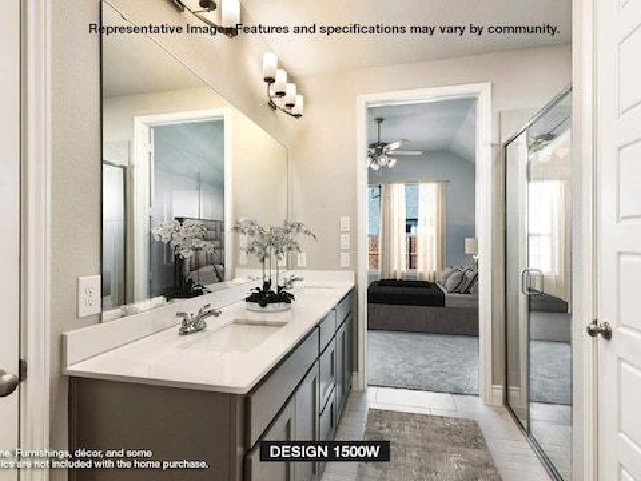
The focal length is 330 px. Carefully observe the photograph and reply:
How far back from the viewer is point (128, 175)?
128 cm

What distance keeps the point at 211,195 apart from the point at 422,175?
18.5 ft

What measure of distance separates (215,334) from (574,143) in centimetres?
173

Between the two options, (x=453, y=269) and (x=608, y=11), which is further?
(x=453, y=269)

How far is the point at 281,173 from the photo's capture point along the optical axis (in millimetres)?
2798

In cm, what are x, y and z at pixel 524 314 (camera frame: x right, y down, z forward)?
(136, 49, 221)

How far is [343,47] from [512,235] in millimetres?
1870

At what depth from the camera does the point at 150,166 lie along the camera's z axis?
1.39m

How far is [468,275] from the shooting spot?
4665 mm

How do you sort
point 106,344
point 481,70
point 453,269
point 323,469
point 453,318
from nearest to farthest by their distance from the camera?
1. point 106,344
2. point 323,469
3. point 481,70
4. point 453,318
5. point 453,269

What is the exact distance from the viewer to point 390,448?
1971mm

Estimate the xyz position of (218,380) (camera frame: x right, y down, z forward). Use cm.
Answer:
(-28, 39, 93)

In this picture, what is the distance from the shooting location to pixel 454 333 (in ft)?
13.6

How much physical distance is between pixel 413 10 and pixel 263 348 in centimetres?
222

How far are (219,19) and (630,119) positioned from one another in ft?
6.37

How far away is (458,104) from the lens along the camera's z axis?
168 inches

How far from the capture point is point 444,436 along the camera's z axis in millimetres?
2081

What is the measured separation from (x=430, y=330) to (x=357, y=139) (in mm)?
2671

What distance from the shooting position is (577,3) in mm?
1307

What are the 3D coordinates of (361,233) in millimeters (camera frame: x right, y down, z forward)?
(345, -61, 2800)

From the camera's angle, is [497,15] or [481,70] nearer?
[497,15]

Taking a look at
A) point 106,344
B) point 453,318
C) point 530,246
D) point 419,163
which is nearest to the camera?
point 106,344

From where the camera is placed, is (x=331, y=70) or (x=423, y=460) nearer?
(x=423, y=460)
